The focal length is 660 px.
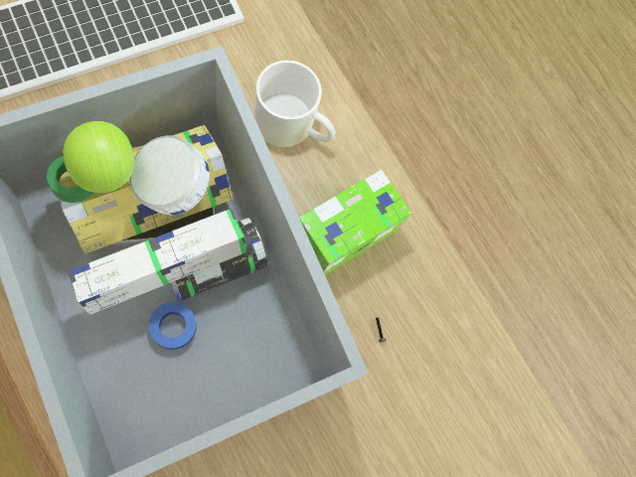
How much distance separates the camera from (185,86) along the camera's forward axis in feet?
2.548

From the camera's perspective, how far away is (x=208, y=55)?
746mm

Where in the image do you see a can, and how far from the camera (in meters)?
(169, 175), 0.723 meters

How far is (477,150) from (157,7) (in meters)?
1.077

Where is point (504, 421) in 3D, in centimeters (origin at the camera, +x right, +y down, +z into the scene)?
(24.1, 23.7, 85.3)

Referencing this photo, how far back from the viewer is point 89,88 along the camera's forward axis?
0.716 metres

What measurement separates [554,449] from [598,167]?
3.830 feet

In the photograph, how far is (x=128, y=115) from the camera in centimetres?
78.4

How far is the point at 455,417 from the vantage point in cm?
84.6

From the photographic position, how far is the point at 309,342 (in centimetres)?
84.3

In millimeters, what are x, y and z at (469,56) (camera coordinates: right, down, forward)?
(426, -512, 1853)

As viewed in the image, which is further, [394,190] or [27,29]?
[27,29]

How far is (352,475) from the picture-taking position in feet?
2.655

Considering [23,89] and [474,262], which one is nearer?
[23,89]

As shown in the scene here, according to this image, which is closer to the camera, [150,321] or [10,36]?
[150,321]

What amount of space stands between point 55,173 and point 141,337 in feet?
0.732

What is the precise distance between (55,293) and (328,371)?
13.80 inches

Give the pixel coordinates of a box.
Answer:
(157, 261)

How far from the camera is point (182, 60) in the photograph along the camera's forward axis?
74.0 cm
